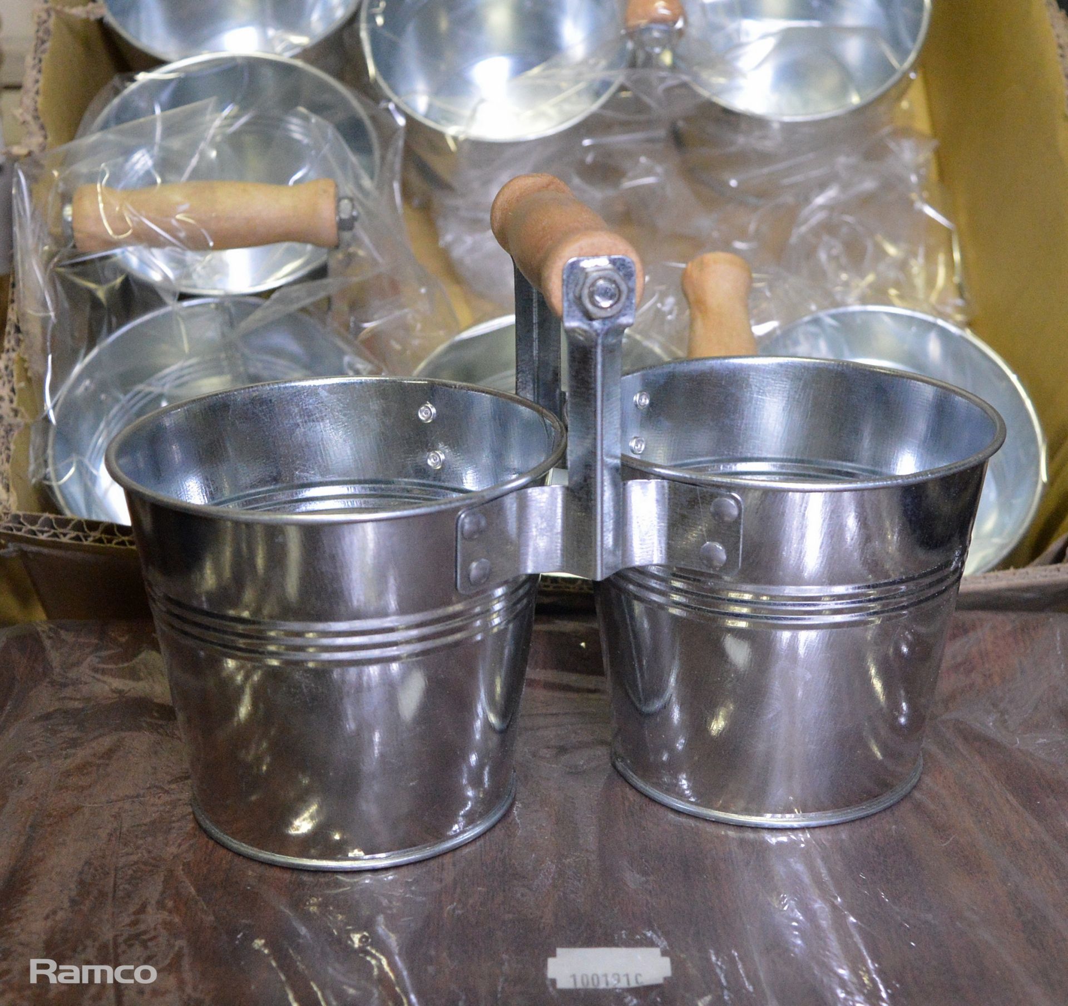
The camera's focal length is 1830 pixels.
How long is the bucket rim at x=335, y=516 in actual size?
~11.8 centimetres

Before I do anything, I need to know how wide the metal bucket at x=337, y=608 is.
~13.2 centimetres

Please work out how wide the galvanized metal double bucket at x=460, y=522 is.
~22.5 centimetres

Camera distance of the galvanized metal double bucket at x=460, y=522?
~47.3 centimetres

